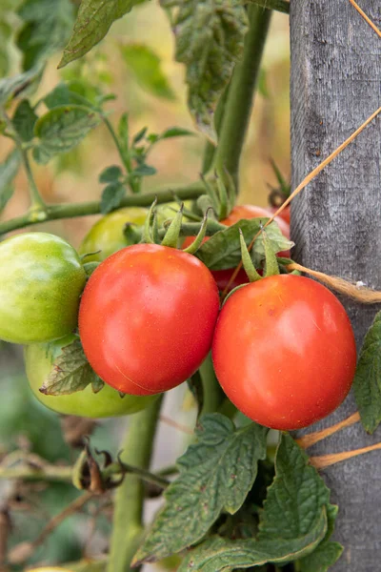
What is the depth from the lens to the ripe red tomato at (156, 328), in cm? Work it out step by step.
Edge pixels: (148, 243), (148, 395)
True size across the view: about 6.5 cm
Size in the image = 395 - 243 = 152 px
Focal length: about 1720 px
Distance from the camera = focal length * true size / size in the image = 1720 * 6.5 / 152 = 73.6 cm
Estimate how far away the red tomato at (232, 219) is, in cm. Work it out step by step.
Edge pixels: (212, 272), (289, 224)
True size across the view: about 4.3 cm
Size in the image = sqrt((289 - 212)^2 + (272 - 224)^2) = 91 px
Distance from the camera = focal length * true size / size in the image = 1720 * 4.3 / 91 = 81.3 cm
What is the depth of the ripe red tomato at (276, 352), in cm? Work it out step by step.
Edge pixels: (283, 274), (283, 430)
True size across the view: about 6.7 cm
Size in the image = 430 - 274 = 156 px
Distance from the camera = focal length * true size / size in the image = 1720 * 6.7 / 156 = 73.9 cm
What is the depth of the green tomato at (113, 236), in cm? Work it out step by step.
Edge pixels: (137, 207), (91, 260)
True size across the view: about 3.5 cm
Size in the image = sqrt((137 - 91)^2 + (260 - 207)^2) = 70 px
Distance from the camera = focal length * true size / size in the image = 1720 * 3.5 / 70 = 86.0 cm
